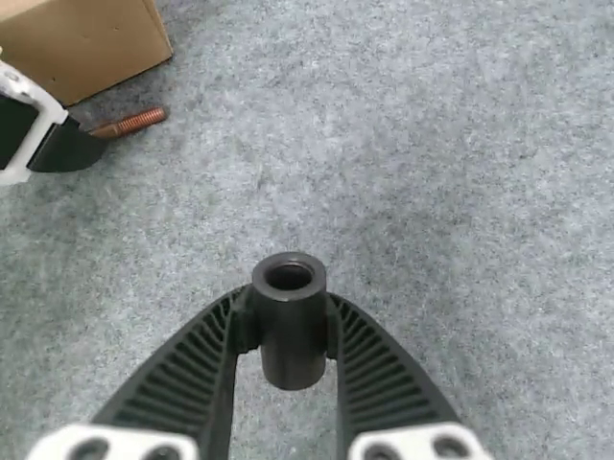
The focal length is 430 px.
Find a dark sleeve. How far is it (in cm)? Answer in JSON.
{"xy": [287, 334], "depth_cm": 11.9}
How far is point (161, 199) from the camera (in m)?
0.250
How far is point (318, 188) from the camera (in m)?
0.246
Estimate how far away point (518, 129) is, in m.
0.251
